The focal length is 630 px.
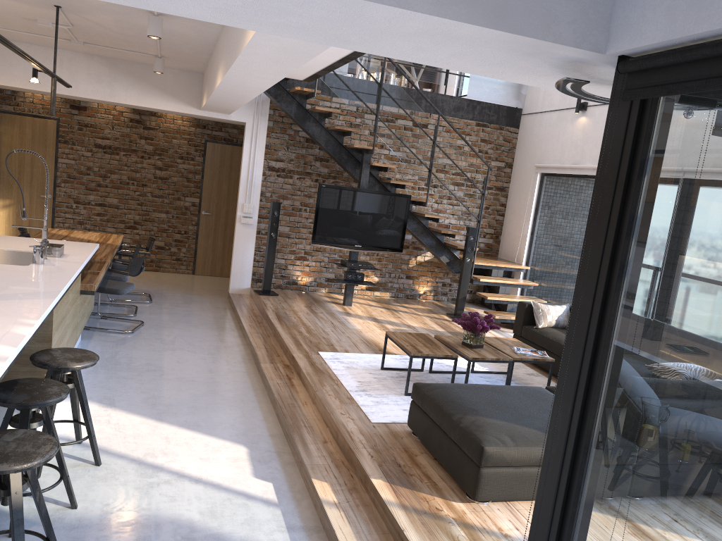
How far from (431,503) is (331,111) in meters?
5.33

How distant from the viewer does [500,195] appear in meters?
9.31

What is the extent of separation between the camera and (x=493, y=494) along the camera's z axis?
3.30 meters

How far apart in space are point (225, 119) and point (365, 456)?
18.3 feet

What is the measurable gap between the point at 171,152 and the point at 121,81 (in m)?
2.02

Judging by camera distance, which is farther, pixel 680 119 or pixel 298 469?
pixel 298 469

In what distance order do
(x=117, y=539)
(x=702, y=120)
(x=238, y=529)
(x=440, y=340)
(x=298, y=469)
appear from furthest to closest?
1. (x=440, y=340)
2. (x=298, y=469)
3. (x=238, y=529)
4. (x=117, y=539)
5. (x=702, y=120)

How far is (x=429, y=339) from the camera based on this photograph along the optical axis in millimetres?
5355

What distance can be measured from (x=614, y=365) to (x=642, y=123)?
720mm

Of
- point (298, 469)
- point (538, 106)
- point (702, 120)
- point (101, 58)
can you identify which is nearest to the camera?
point (702, 120)

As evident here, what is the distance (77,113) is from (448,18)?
8764 millimetres

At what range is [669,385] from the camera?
1.68 metres

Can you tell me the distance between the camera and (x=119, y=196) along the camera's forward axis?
9.42 metres

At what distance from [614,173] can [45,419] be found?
2.74 meters

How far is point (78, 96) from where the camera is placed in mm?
7454

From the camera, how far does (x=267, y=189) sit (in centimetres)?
830

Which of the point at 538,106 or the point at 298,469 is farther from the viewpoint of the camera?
the point at 538,106

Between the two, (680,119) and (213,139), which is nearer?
(680,119)

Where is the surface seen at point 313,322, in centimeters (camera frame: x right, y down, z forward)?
(-53, 47, 695)

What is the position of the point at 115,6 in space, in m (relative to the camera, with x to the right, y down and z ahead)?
(-1.86, -2.08, 4.75)

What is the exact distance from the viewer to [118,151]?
9303 mm

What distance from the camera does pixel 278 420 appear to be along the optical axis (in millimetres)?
4593

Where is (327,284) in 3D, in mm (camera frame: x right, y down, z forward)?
(-471, 68, 8792)
